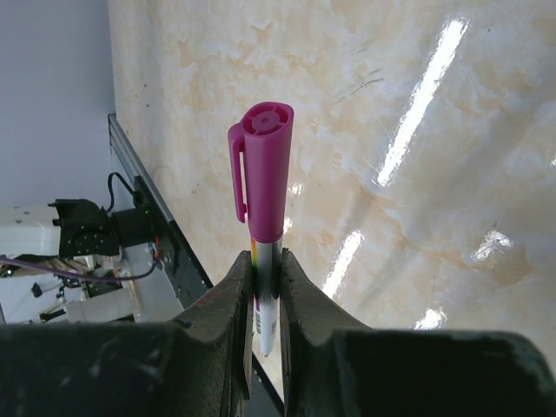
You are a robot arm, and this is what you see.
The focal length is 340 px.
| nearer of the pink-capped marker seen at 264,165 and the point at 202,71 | The pink-capped marker seen at 264,165. |
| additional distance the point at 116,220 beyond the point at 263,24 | 12 inches. |
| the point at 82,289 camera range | 109 inches. |
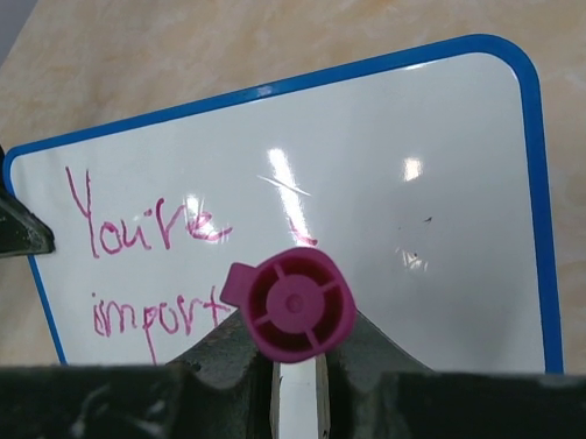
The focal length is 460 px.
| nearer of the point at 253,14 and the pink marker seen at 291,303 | The pink marker seen at 291,303. |
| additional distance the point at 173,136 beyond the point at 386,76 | 2 inches. |
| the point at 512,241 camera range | 6 inches. |
